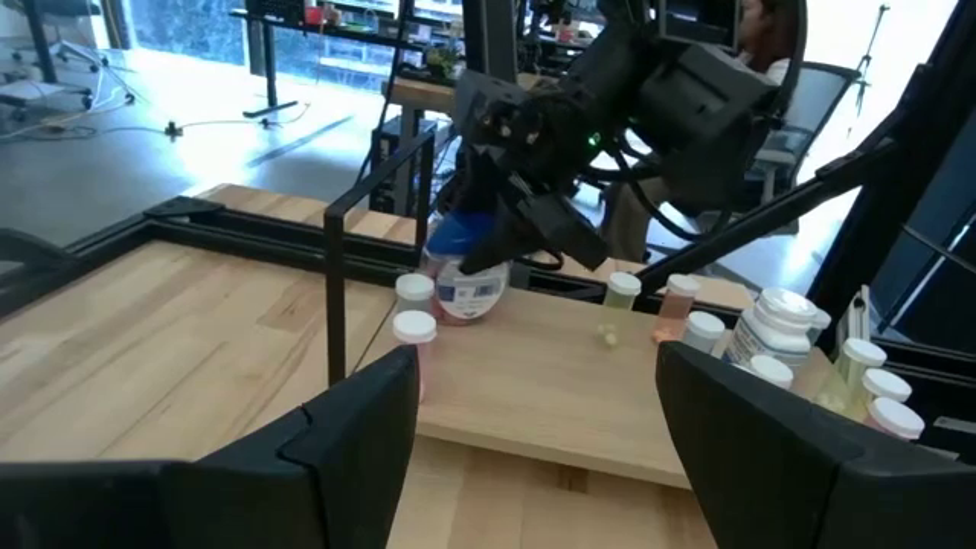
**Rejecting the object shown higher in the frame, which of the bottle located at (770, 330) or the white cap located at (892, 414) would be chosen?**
The white cap.

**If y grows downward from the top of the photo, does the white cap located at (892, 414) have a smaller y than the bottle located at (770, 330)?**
No.

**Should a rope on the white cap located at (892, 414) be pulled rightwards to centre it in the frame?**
No.

